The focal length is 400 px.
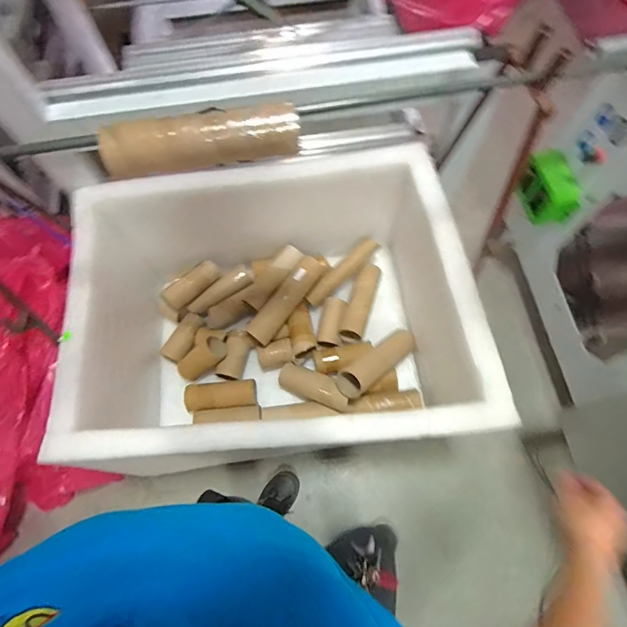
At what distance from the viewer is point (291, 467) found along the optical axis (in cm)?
126.8

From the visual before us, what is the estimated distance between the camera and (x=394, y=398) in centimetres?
118.7

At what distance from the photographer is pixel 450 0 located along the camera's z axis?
5.701 feet

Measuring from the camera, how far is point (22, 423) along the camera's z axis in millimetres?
1159

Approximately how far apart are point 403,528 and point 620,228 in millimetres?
1072

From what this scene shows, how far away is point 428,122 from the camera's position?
1428 millimetres

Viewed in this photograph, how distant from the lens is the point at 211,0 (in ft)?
5.85

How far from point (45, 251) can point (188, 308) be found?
18.65 inches

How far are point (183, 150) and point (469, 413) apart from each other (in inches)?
28.24

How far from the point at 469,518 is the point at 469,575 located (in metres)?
0.15

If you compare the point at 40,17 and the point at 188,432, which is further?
the point at 40,17

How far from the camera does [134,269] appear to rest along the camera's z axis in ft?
3.60

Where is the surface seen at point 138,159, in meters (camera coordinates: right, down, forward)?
(-0.283, -0.248, 0.639)

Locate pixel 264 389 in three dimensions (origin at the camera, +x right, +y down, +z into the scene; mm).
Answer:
(-155, 238, 1249)

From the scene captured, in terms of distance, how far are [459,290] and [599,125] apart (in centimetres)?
56.9

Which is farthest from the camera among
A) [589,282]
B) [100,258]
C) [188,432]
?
[589,282]

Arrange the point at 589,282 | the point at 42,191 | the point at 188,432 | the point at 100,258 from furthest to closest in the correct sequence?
the point at 42,191 > the point at 589,282 > the point at 100,258 > the point at 188,432

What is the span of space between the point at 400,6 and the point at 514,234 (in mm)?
1300

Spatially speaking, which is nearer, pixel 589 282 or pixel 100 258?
pixel 100 258

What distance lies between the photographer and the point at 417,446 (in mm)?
1259

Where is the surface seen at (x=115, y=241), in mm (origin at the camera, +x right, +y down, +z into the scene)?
(-534, -194, 1065)

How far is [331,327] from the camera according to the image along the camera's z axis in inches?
50.22
